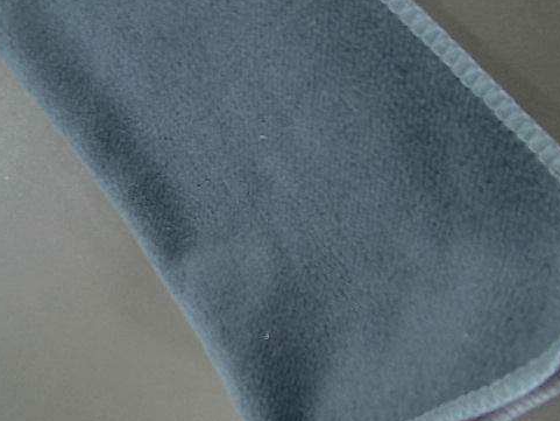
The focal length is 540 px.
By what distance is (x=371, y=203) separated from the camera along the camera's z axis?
16.8 centimetres

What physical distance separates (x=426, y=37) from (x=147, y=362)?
7.16 inches

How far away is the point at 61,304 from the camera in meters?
0.259

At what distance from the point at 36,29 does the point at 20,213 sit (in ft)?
0.297

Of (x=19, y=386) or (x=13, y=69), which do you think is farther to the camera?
(x=19, y=386)

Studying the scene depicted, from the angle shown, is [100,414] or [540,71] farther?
[100,414]

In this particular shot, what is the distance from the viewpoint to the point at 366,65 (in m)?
0.161

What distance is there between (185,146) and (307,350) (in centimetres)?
8.3

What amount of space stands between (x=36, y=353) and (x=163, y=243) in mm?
128

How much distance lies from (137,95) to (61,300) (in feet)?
0.389

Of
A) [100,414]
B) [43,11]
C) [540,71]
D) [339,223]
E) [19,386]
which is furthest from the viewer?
[19,386]

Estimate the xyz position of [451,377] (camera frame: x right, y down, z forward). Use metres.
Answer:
(0.049, 0.048, 0.154)

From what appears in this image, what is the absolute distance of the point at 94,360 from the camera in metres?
0.260

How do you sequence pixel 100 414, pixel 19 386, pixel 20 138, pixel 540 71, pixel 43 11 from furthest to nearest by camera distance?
pixel 19 386 → pixel 100 414 → pixel 20 138 → pixel 43 11 → pixel 540 71

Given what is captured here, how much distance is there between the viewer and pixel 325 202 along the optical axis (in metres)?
0.174

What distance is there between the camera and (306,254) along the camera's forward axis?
178 millimetres

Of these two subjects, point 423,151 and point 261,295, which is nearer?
point 423,151

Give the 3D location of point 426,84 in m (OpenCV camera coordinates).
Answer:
(0.042, -0.036, 0.157)

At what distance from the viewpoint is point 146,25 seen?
0.188m

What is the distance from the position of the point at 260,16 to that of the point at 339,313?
98 millimetres

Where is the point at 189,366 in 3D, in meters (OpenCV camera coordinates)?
(-0.040, 0.069, 0.236)

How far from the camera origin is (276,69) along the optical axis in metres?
0.172

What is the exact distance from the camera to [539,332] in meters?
0.146
